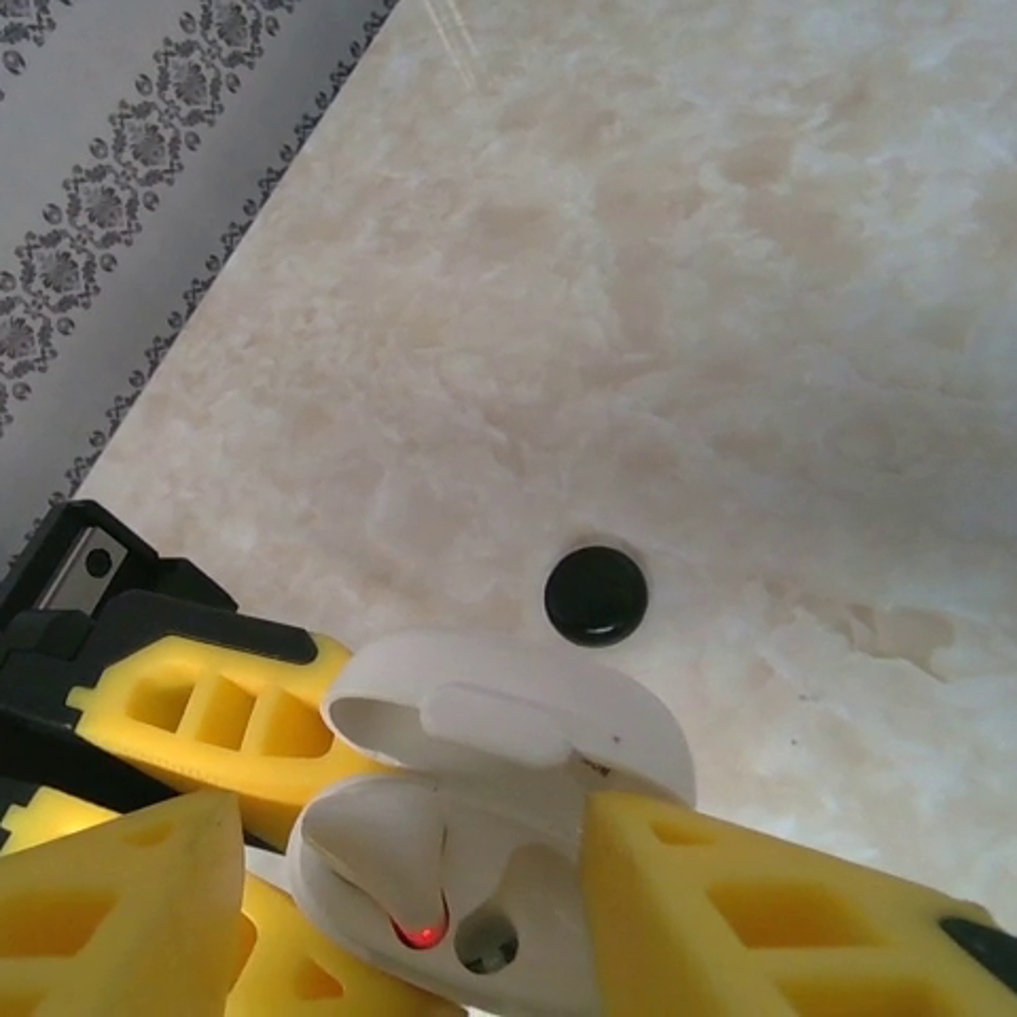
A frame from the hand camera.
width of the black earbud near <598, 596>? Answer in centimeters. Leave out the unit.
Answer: 4.8
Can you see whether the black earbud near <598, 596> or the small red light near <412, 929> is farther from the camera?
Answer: black earbud
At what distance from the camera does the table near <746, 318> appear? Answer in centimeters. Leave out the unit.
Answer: 43.4
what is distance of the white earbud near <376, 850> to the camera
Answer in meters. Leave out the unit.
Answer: 0.096
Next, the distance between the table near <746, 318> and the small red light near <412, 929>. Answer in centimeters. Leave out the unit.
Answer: 41.1
